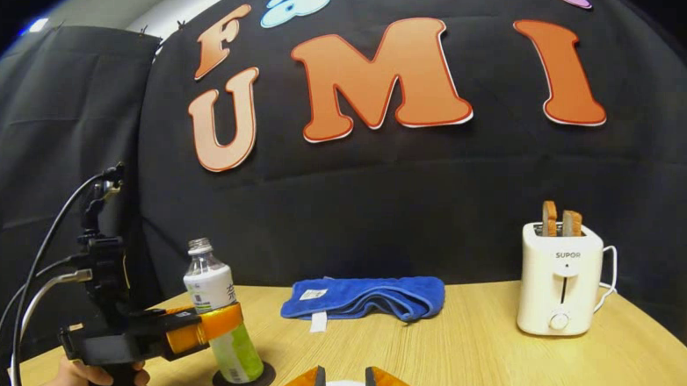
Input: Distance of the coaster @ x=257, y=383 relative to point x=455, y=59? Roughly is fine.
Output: 68 cm
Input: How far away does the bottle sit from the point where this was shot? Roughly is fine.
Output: 24 cm
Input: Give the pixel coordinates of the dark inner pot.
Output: I can't find the dark inner pot in this picture.
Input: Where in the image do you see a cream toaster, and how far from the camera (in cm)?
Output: x=561, y=283, 24 cm
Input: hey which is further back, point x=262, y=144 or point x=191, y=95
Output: point x=191, y=95
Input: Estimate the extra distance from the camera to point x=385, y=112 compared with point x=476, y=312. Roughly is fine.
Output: 14 cm
